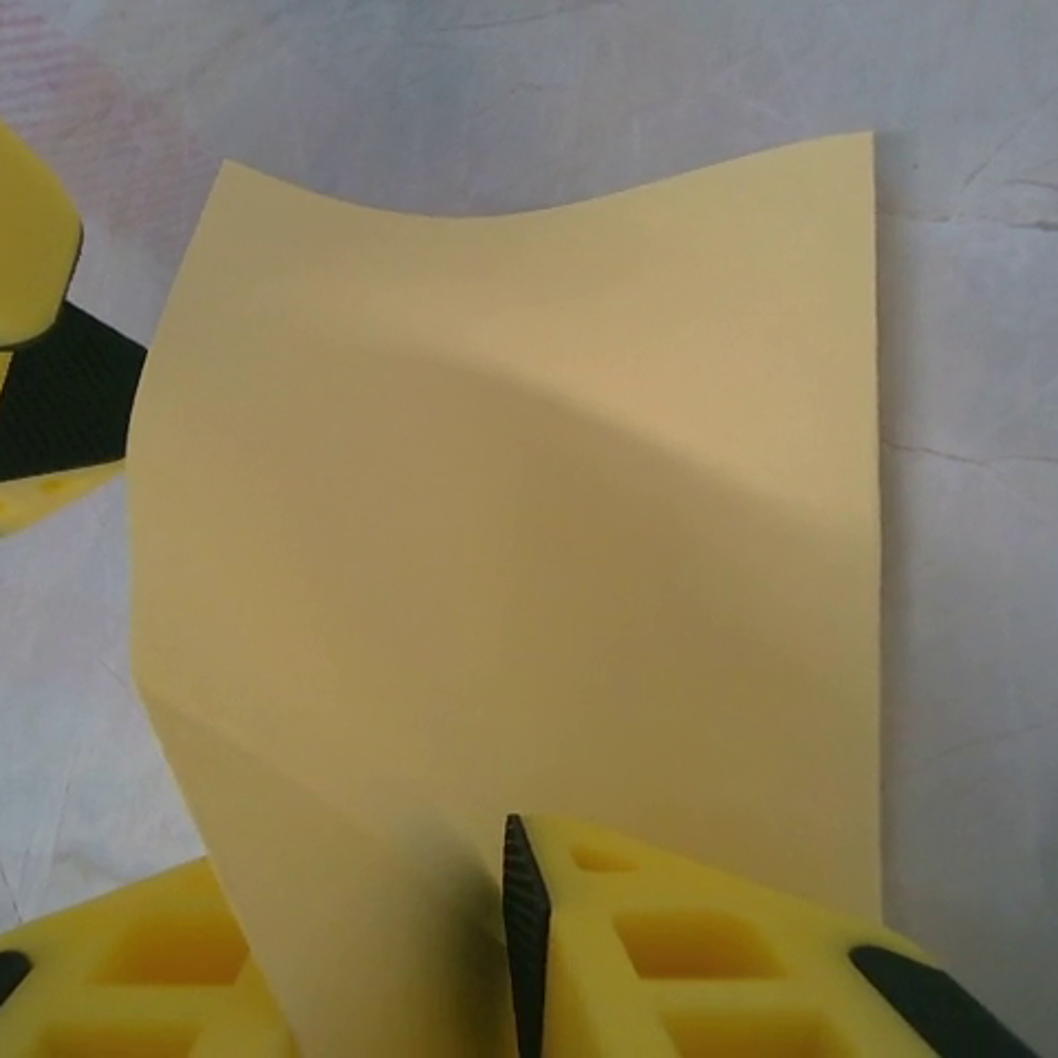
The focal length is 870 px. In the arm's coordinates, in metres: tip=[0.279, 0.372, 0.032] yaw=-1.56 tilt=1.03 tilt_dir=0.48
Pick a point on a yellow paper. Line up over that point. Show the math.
Yellow paper: pixel (505, 505)
Spot straight below the gripper: (433, 858)
Error right in the image ≈ 0.004 m
Error up in the image ≈ 0.047 m
Image right, in the arm's axes = (cos(yaw), sin(yaw)) = (cos(-1.56), sin(-1.56)) = (0.011, -1.000)
Image up, in the arm's axes = (-sin(yaw), cos(yaw)) = (1.000, 0.011)
Move = error right × image right + error up × image up = 0.004 × (0.011, -1.000) + 0.047 × (1.000, 0.011) = (0.047, -0.003) m
Goal = tip + move = (0.279, 0.372) + (0.047, -0.003) = (0.326, 0.369) m
Distance to move = √(0.047² + (-0.003)²) = 0.047 m
Lined up before moving (within 0.02 m)? 0.047 ≥ 0.02, so no
